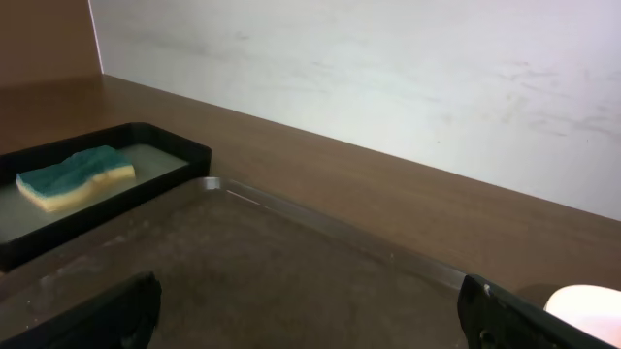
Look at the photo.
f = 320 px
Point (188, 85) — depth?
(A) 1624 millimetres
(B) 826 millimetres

(B) 826 millimetres

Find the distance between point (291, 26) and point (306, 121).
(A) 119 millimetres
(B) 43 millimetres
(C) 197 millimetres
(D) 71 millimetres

(C) 197 millimetres

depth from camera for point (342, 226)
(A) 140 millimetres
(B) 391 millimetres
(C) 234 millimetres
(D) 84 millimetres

(B) 391 millimetres

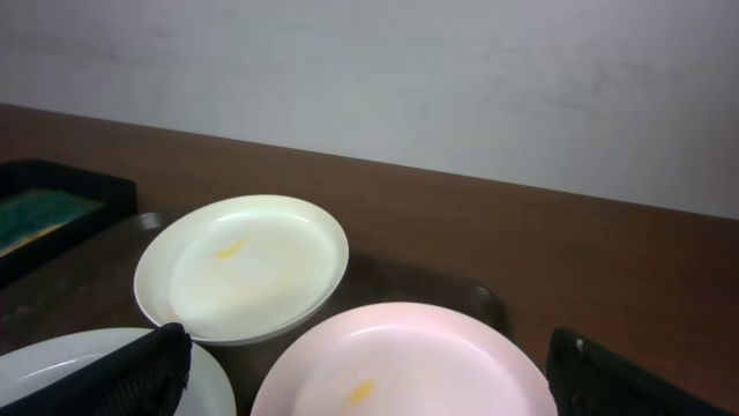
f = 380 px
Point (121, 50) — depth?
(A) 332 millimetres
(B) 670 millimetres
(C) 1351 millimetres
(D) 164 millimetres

(B) 670 millimetres

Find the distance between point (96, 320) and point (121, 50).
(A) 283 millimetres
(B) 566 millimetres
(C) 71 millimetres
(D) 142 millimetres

(B) 566 millimetres

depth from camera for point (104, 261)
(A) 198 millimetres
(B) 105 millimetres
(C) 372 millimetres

(C) 372 millimetres

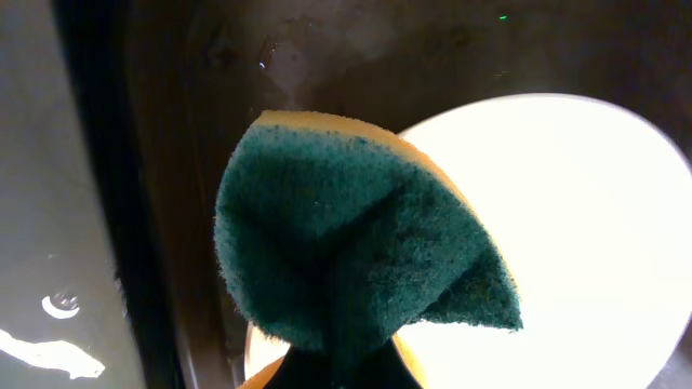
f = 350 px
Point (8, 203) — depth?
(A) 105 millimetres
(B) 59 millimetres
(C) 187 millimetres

(A) 105 millimetres

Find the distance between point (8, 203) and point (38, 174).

13 millimetres

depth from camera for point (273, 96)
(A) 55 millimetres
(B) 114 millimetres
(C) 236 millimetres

(B) 114 millimetres

